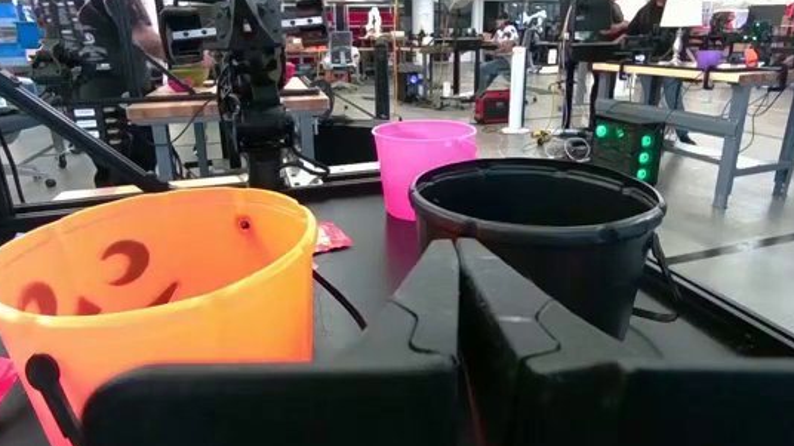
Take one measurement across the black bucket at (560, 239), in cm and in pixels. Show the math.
Actual span ≈ 17.3 cm
Edge pixels: (434, 170), (644, 266)
Apparent span = √((644 - 434)² + (266 - 170)²) = 231 px
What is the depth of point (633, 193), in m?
0.371
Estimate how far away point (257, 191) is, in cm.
35.4
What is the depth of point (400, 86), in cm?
544.5
